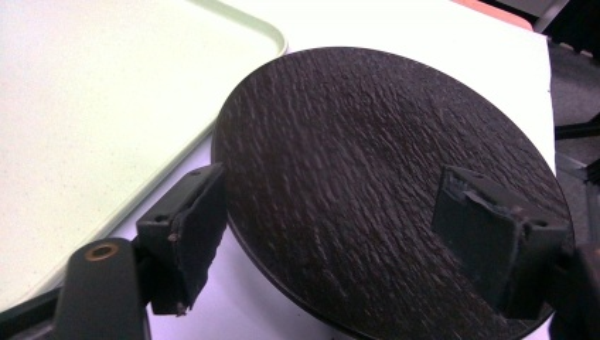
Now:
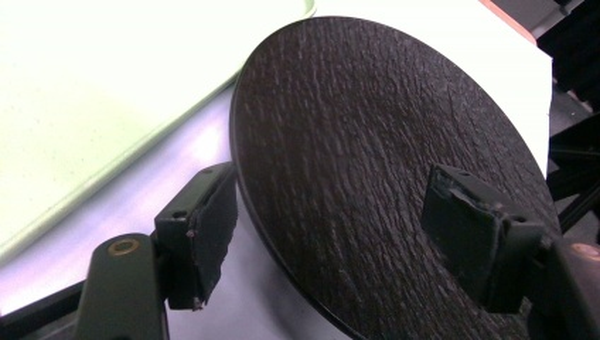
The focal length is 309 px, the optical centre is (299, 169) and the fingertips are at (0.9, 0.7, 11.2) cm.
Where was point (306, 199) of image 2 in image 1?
[288, 212]
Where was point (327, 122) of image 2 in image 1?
[305, 142]
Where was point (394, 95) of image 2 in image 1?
[370, 106]
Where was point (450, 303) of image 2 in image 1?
[445, 289]
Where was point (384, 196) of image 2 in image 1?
[368, 198]
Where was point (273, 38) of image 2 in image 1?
[246, 82]
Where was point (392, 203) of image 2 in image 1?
[377, 203]
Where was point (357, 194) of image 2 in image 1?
[340, 201]
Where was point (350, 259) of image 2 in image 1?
[334, 259]
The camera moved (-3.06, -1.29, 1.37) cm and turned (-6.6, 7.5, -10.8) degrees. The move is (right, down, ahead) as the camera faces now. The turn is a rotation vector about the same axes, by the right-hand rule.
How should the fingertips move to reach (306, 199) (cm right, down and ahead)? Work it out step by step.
In image 1: (288, 212)
Lens distortion: small
With the camera's turn undone = (288, 212) rotated by (6.6, -7.5, 10.8) degrees = (243, 170)
Disparity in x = 243 − 306 = -63 px
Pixels from centre = 243 − 299 = -56 px
Depth = (focal length × move right − pixels from centre × move ahead) / disparity = (309 × (-3.06) − (-56) × 1.37) / (-63) = (-945.54 − (-76.72)) / (-63) = -868.82 / (-63) = 13.8 cm
Right of the camera = (x − centre x) × depth / focal length = (306 − 299) × 13.8 / 309 = 0.3 cm
Down from the camera = (y − centre y) × depth / focal length = (199 − 169) × 13.8 / 309 = 1.3 cm
From the fingertips = (right, down, depth) − fingertips = (0.3, 1.3, 13.8) − (0.9, 0.7, 11.2) = (-0.6, 0.6, 2.6) cm
Would the fingertips close on that exact spot? no
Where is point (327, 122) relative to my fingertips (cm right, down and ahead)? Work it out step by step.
In image 1: (305, 142)
Lens distortion: small
With the camera's turn undone = (305, 142) rotated by (6.6, -7.5, 10.8) degrees = (273, 103)
Disparity in x = 273 − 327 = -54 px
Pixels from centre = 273 − 299 = -26 px
Depth = (focal length × move right − pixels from centre × move ahead) / disparity = (309 × (-3.06) − (-26) × 1.37) / (-54) = (-945.54 − (-35.62)) / (-54) = -909.92 / (-54) = 16.9 cm
Right of the camera = (x − centre x) × depth / focal length = (327 − 299) × 16.9 / 309 = 1.5 cm
Down from the camera = (y − centre y) × depth / focal length = (122 − 169) × 16.9 / 309 = -2.6 cm
From the fingertips = (right, down, depth) − fingertips = (1.5, -2.6, 16.9) − (0.9, 0.7, 11.2) = (0.6, -3.3, 5.7) cm
Would the fingertips close on that exact spot? no
